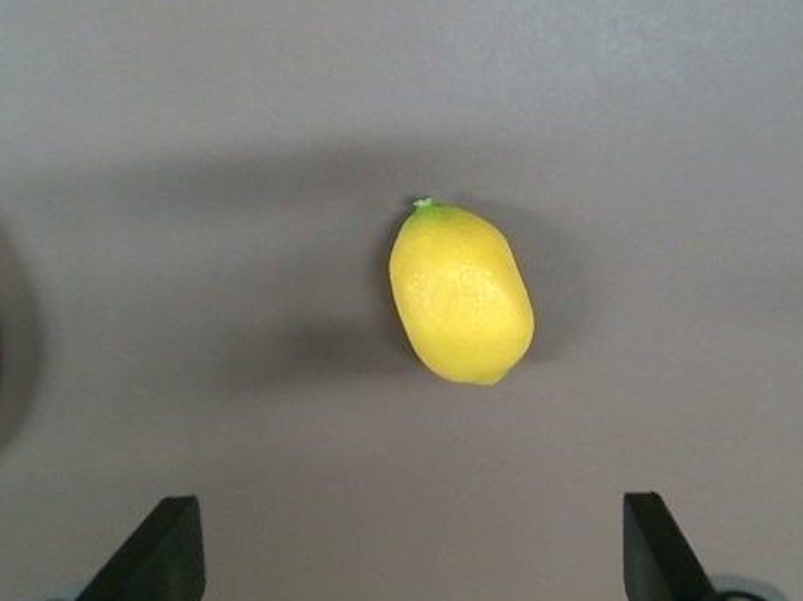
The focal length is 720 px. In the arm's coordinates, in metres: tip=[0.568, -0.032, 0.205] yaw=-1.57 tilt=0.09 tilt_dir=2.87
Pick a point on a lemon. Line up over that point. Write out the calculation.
Lemon: pixel (459, 291)
Where the gripper would land: (442, 307)
Error right in the picture ≈ 0.008 m
Error up in the picture ≈ 0.007 m
Picture right, in the arm's axes = (cos(yaw), sin(yaw)) = (cos(-1.57), sin(-1.57)) = (0.001, -1.000)
Picture up, in the arm's axes = (-sin(yaw), cos(yaw)) = (1.000, 0.001)
Move = error right × picture right + error up × picture up = 0.008 × (0.001, -1.000) + 0.007 × (1.000, 0.001) = (0.007, -0.008) m
Goal = tip + move = (0.568, -0.032) + (0.007, -0.008) = (0.575, -0.040) m
Distance to move = √(0.007² + (-0.008)²) = 0.011 m
Lined up before the move (within 0.02 m)? 0.011 < 0.02, so yes
